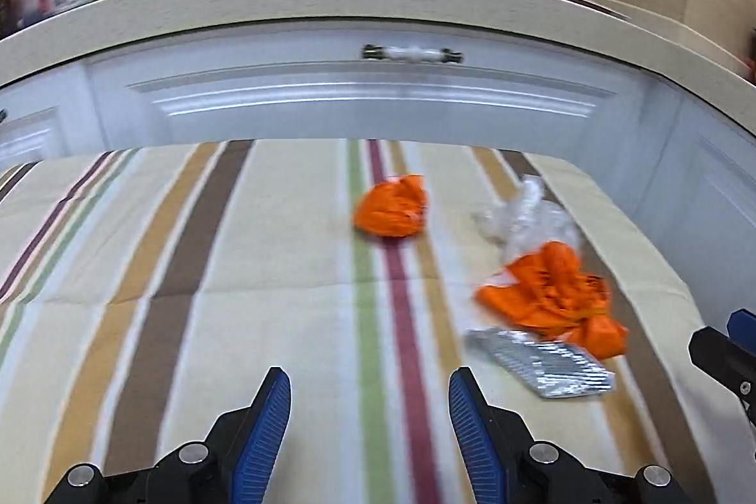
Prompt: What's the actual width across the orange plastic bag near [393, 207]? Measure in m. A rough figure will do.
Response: 0.05

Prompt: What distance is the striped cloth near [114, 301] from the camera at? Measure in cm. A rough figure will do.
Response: 21

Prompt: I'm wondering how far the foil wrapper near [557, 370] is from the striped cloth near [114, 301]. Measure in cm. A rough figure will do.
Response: 26

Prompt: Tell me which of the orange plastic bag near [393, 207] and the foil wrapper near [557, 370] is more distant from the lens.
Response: orange plastic bag

